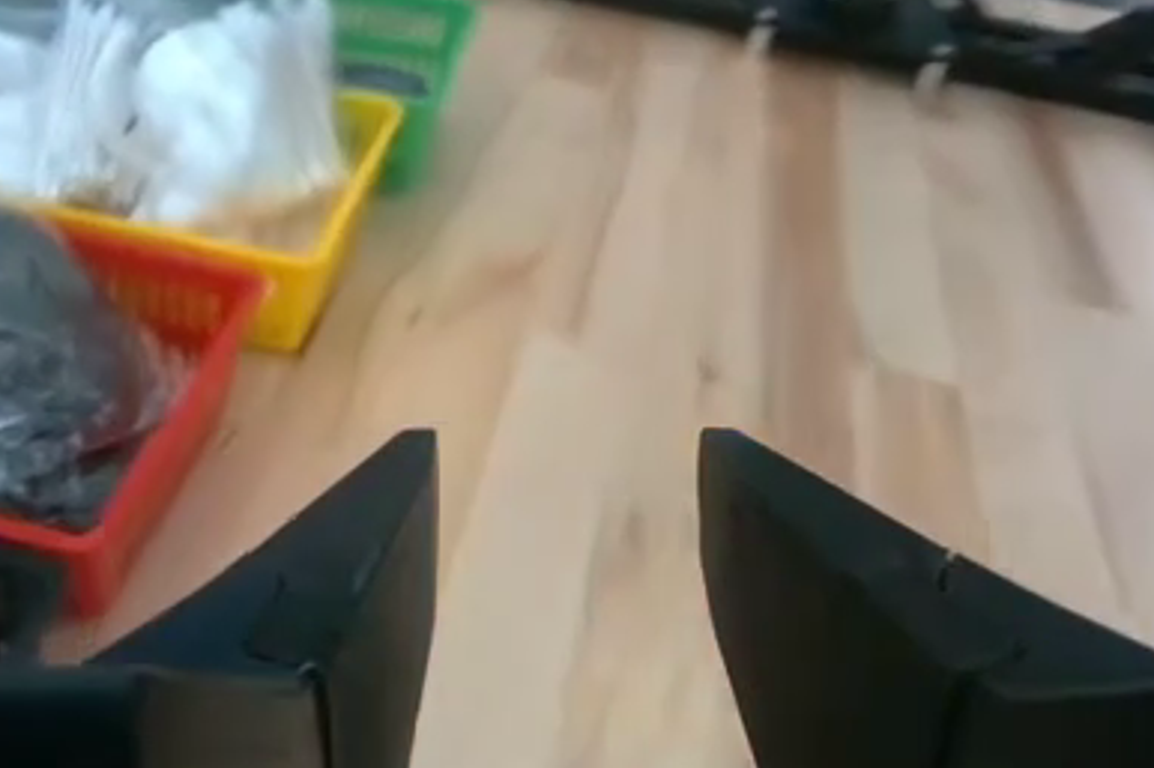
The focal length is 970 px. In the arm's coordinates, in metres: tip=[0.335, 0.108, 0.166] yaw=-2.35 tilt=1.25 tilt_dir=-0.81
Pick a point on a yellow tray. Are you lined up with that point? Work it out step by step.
Yellow tray: pixel (297, 273)
Spot straight below the gripper: below the picture
Offset right in the picture ≈ -0.067 m
Offset up in the picture ≈ 0.188 m
Picture right, in the arm's axes = (cos(yaw), sin(yaw)) = (cos(-2.35), sin(-2.35)) = (-0.703, -0.711)
Picture up, in the arm's axes = (-sin(yaw), cos(yaw)) = (0.711, -0.703)
Move = offset right * picture right + offset up * picture up = -0.067 * (-0.703, -0.711) + 0.188 * (0.711, -0.703) = (0.181, -0.085) m
Target = tip + move = (0.335, 0.108) + (0.181, -0.085) = (0.516, 0.023) m
Distance to move = sqrt(0.181^2 + (-0.085)^2) = 0.200 m
Lined up (within 0.02 m)? 0.200 >= 0.02, so no
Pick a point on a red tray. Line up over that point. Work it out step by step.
Red tray: pixel (192, 297)
Spot straight below the gripper: below the picture
Offset right in the picture ≈ -0.101 m
Offset up in the picture ≈ 0.181 m
Picture right, in the arm's axes = (cos(yaw), sin(yaw)) = (cos(-2.35), sin(-2.35)) = (-0.703, -0.711)
Picture up, in the arm's axes = (-sin(yaw), cos(yaw)) = (0.711, -0.703)
Move = offset right * picture right + offset up * picture up = -0.101 * (-0.703, -0.711) + 0.181 * (0.711, -0.703) = (0.200, -0.055) m
Target = tip + move = (0.335, 0.108) + (0.200, -0.055) = (0.535, 0.053) m
Distance to move = sqrt(0.200^2 + (-0.055)^2) = 0.207 m
Lined up already (within 0.02 m)? 0.207 >= 0.02, so no
